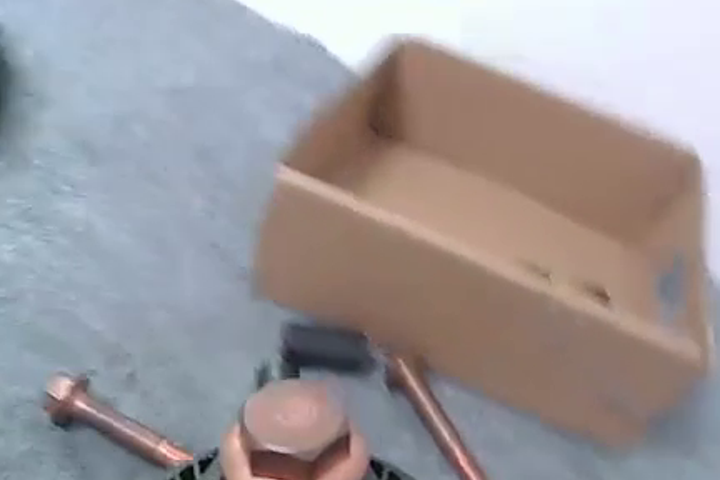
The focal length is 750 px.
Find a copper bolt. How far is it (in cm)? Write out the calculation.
Position in the image: (69, 402)
Edges: (47, 391), (169, 440)
Apparent size = sqrt((169 - 47)**2 + (440 - 391)**2) = 131 px
Real size ~ 4.6 cm
Depth = focal length * real size / apparent size = 750 * 4.6 / 131 = 26.3 cm
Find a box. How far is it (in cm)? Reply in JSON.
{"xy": [465, 217], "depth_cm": 43.5}
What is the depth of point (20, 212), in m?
0.34
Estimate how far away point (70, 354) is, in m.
0.30
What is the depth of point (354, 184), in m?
0.43
